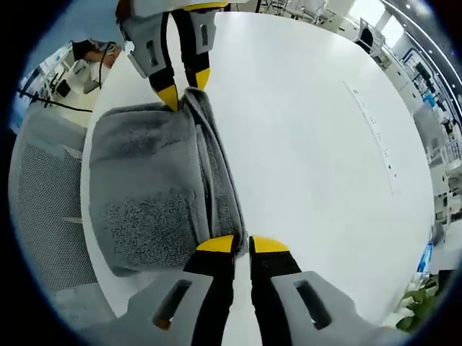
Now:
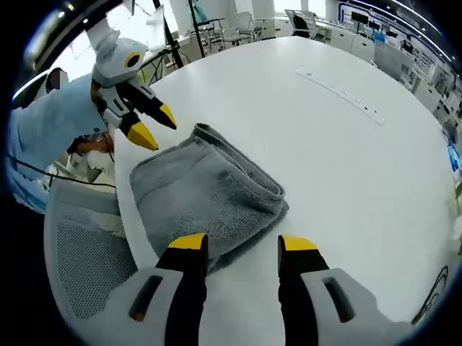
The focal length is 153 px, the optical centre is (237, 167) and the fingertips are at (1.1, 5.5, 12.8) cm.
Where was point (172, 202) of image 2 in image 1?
[120, 186]
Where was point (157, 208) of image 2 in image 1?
[104, 184]
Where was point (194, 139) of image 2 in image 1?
[182, 107]
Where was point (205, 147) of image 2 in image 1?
[189, 126]
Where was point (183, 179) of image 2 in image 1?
[145, 161]
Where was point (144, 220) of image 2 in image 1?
[90, 189]
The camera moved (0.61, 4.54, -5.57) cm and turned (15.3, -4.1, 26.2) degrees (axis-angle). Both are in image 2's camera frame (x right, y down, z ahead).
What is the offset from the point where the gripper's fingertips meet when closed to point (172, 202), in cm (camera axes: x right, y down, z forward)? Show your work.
In image 1: (120, 186)
Lens distortion: too large to triangulate
Estimated depth ~ 16.5 cm
Right of the camera ~ -7.7 cm
Down from the camera ~ 4.1 cm
From the fingertips = (right, down, depth) - fingertips = (-7.7, 4.1, 16.5) - (1.1, 5.5, 12.8) = (-8.8, -1.4, 3.7) cm
If I closed now, would that point be between the fingertips? no
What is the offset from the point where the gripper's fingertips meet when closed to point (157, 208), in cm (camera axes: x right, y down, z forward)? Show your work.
In image 1: (104, 184)
Lens distortion: too large to triangulate
Estimated depth ~ 16.3 cm
Right of the camera ~ -9.8 cm
Down from the camera ~ 5.0 cm
From the fingertips = (right, down, depth) - fingertips = (-9.8, 5.0, 16.3) - (1.1, 5.5, 12.8) = (-10.9, -0.5, 3.5) cm
If I closed now, would that point be between the fingertips? no
